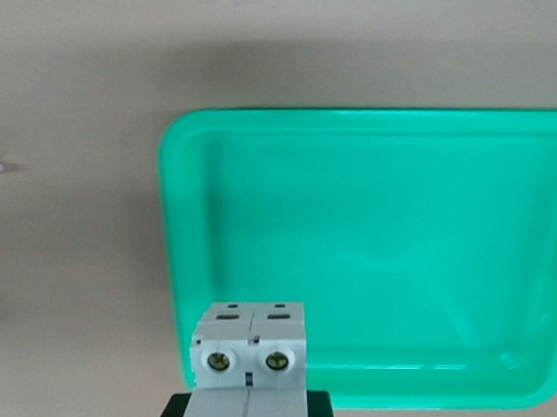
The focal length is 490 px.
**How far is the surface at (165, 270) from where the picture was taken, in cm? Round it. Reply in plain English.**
The distance between the lens and the surface at (165, 270) is 41 cm.

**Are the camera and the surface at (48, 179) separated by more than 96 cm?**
no

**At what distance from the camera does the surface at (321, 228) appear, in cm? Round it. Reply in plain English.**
The surface at (321, 228) lies at roughly 39 cm from the camera.

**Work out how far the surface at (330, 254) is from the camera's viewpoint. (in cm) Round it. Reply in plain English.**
From where the picture was taken, the surface at (330, 254) is about 40 cm away.

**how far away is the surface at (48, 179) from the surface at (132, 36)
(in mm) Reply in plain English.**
The distance separating the surface at (132, 36) and the surface at (48, 179) is roughly 131 mm.

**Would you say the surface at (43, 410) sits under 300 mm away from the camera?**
no

